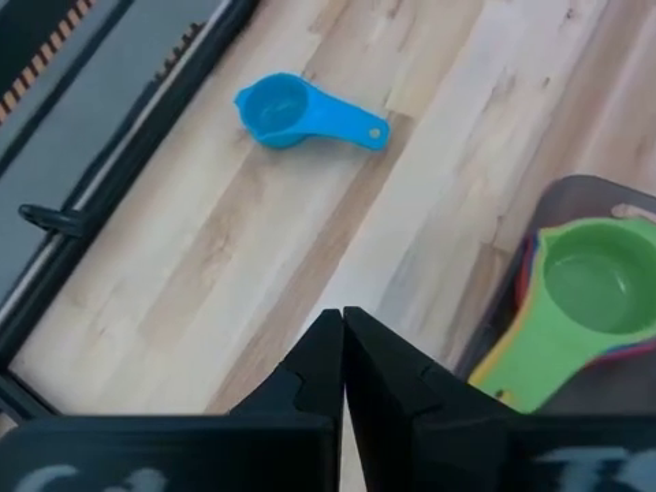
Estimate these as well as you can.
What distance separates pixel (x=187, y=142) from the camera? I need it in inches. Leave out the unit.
17.2

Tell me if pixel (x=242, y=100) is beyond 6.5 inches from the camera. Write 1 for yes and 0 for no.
1

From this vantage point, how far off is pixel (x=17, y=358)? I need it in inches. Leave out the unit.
15.1

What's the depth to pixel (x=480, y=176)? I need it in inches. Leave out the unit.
14.7

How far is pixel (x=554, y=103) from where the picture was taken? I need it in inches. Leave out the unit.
15.2

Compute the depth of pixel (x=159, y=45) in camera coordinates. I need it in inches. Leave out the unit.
65.7

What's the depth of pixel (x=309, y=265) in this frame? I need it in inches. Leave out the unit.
14.6

